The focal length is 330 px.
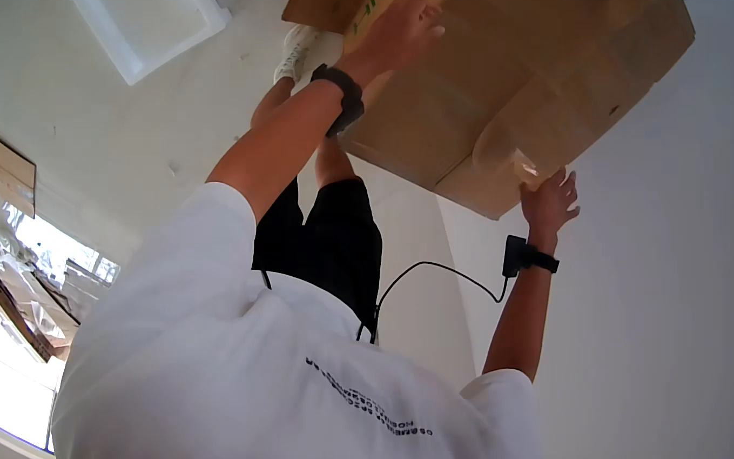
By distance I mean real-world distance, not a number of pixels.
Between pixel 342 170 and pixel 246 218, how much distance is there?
24.13 inches

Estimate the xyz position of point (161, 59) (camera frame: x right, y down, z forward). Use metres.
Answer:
(-0.675, -0.559, 0.843)

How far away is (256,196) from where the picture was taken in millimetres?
336

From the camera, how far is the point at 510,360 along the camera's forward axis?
421 millimetres

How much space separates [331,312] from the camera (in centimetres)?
51.2

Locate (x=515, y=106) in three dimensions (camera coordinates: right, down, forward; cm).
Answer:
(28.3, -22.3, 54.9)

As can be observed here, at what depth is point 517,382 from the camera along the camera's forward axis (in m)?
0.36

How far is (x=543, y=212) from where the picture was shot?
501mm

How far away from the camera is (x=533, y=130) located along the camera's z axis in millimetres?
601

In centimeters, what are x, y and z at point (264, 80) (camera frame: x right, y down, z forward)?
(-34.5, -50.5, 101.6)

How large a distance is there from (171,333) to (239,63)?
1.08 m

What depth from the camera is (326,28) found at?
863 mm

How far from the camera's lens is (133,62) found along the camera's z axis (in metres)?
0.82

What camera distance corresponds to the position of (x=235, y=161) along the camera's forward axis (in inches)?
12.49
